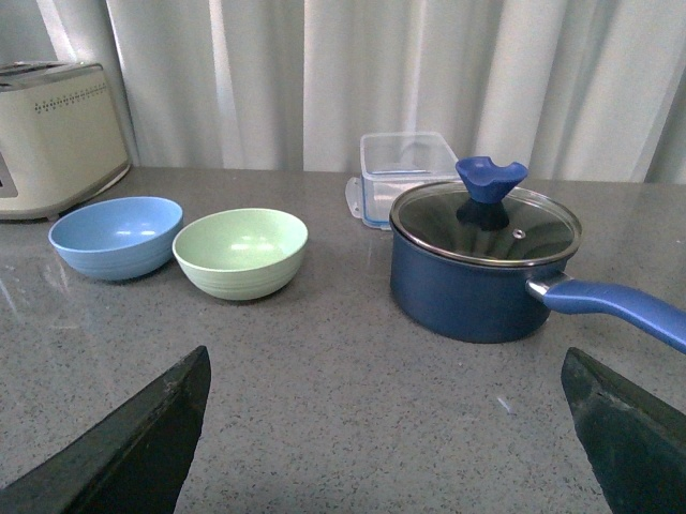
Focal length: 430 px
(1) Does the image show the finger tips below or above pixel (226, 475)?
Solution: Above.
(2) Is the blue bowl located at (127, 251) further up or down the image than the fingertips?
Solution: Up.
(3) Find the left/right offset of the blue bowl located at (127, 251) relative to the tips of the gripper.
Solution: Left: 22.4 centimetres.
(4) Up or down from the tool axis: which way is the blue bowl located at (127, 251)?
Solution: Down.
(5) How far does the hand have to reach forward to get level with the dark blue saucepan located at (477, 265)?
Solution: 21.4 centimetres.
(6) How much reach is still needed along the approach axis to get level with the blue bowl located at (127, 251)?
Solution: 29.3 centimetres.
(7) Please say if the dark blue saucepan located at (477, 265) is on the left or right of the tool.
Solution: Right.
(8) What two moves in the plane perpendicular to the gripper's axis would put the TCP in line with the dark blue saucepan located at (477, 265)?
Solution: Right: 9.7 centimetres, down: 10.0 centimetres.
